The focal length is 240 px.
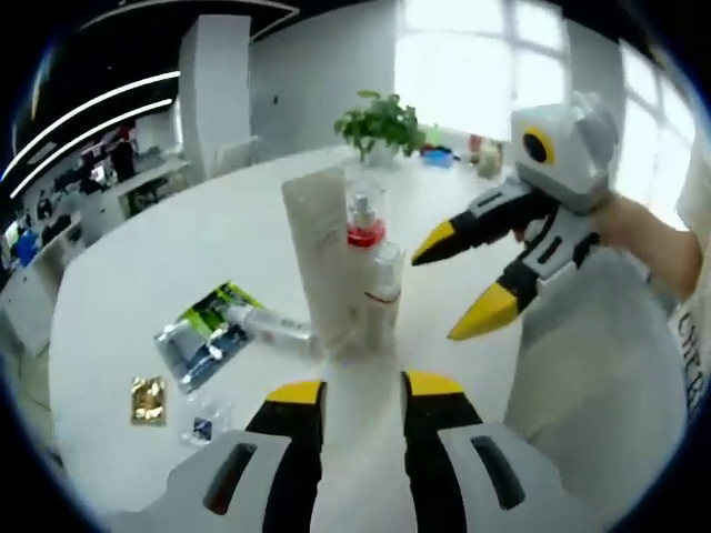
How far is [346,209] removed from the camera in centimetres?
17.6

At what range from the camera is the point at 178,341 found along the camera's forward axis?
23.0cm

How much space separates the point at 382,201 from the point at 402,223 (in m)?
0.135

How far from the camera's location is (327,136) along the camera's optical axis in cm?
259.1

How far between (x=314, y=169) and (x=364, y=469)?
977 mm

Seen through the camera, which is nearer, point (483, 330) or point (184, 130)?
point (483, 330)

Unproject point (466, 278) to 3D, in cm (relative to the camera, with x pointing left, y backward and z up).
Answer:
(-17.2, -36.0, -2.0)

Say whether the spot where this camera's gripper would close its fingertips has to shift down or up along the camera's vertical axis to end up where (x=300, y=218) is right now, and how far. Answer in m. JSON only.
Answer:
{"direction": "up", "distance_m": 0.079}

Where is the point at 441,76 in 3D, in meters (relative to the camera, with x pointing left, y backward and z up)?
(-0.776, -1.627, 1.829)

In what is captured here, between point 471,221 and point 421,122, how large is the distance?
7.819 feet

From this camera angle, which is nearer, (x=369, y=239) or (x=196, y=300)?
(x=369, y=239)

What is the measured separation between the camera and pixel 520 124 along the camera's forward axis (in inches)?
4.46

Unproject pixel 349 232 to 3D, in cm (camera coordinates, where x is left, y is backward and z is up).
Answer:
(1.0, -19.8, 2.8)

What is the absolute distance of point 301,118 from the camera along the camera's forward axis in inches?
101.65

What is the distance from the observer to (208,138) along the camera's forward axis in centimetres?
198.1

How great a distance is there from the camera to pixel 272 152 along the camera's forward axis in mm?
3093

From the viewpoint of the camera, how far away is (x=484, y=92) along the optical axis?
152.7 centimetres

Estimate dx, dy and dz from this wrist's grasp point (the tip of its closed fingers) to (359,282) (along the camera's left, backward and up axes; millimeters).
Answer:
(-1, -83, 36)

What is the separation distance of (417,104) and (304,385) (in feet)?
8.358

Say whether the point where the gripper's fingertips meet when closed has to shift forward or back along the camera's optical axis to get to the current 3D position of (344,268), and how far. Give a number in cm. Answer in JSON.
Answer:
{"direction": "forward", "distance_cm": 7.2}

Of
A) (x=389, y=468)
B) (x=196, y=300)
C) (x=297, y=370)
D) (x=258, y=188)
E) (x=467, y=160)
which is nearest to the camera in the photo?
(x=389, y=468)

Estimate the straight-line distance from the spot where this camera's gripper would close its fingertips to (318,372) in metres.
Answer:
0.127

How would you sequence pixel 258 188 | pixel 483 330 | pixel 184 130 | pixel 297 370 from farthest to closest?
pixel 184 130, pixel 258 188, pixel 297 370, pixel 483 330

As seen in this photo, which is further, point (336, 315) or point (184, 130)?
point (184, 130)

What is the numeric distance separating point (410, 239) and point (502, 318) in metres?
0.352

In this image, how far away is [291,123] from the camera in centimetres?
268.9

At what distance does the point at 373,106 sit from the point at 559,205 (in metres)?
0.949
